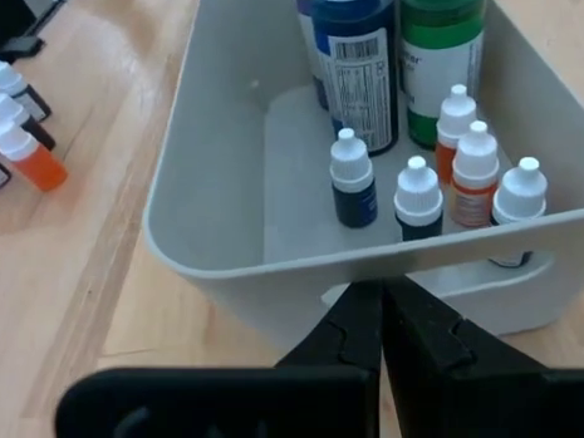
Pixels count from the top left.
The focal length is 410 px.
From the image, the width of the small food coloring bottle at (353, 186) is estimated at 1.7 cm.
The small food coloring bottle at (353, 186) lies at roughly 16.7 cm from the camera.
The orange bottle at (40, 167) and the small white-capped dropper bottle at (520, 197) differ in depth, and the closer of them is the small white-capped dropper bottle.
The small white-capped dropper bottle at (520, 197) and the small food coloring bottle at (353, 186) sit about 6.4 cm from each other.
